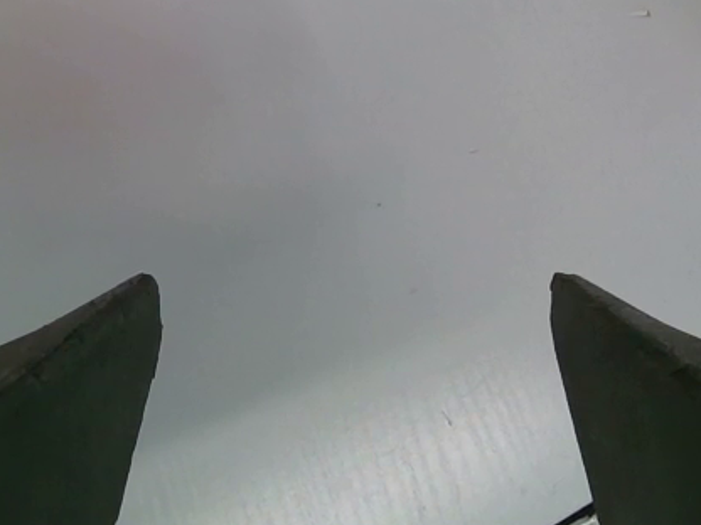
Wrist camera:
(1) Work out which of the surface at (674, 322) and the surface at (162, 477) is closer to the camera. Reply in plain English.
Solution: The surface at (162, 477) is closer.
(2) Based on this photo, what's the distance between the surface at (162, 477) and the surface at (479, 61)? Reply in plain English.
Solution: Around 192 mm.
(3) Would you say the surface at (255, 339) lies more than 300 mm from where the camera is? Yes or no?
Solution: No
